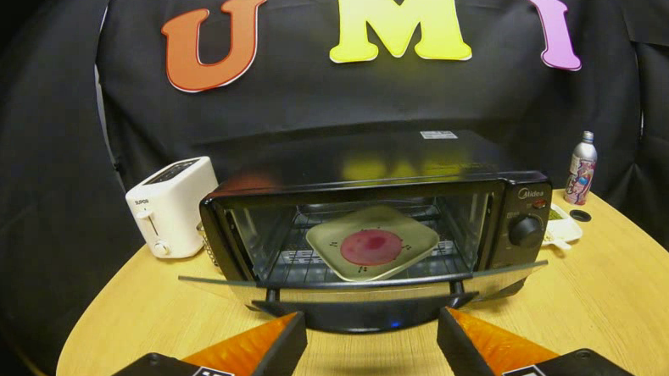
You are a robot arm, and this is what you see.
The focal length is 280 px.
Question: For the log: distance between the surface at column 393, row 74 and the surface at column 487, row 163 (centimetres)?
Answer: Just about 39.6 centimetres.

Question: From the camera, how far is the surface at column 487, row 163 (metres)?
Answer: Roughly 0.226 metres.

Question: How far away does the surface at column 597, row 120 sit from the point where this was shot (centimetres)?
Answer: Estimated at 47.8 centimetres.

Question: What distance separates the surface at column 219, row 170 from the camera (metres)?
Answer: Looks like 0.634 metres.

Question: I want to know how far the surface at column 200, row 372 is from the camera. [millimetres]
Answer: Its depth is about 67 millimetres.

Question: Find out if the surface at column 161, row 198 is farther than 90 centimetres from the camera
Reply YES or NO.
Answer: NO

